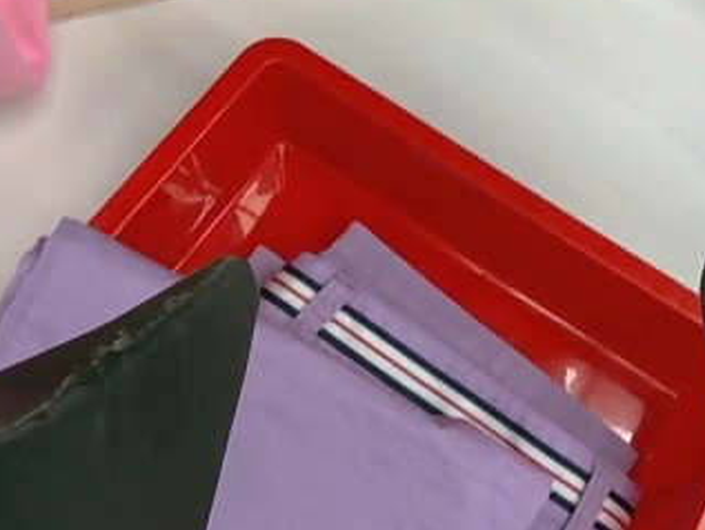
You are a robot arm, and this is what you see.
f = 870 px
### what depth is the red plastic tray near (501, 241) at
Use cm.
41.7

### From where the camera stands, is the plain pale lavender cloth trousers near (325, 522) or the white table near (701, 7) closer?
plain pale lavender cloth trousers

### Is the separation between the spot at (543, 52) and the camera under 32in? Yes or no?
Yes.

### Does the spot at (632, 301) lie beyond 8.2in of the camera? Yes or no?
Yes.

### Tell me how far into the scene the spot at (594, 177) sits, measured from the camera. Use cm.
48.1

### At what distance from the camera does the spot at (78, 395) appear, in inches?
3.7

